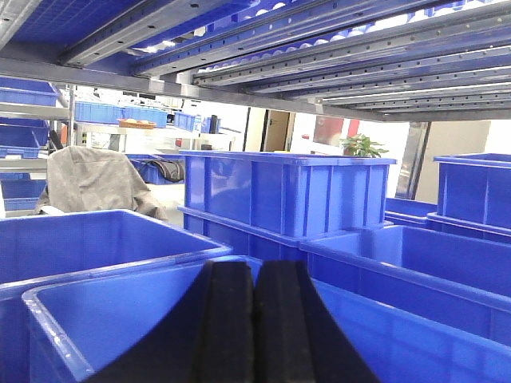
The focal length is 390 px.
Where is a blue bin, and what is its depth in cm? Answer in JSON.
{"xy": [286, 195], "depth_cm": 75.6}
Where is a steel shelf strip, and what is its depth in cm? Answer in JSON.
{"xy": [481, 28], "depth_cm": 49.4}
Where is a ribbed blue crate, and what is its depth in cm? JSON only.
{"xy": [45, 249], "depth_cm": 82.1}
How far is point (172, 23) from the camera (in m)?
0.484
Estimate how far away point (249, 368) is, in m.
0.073
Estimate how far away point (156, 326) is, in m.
0.085
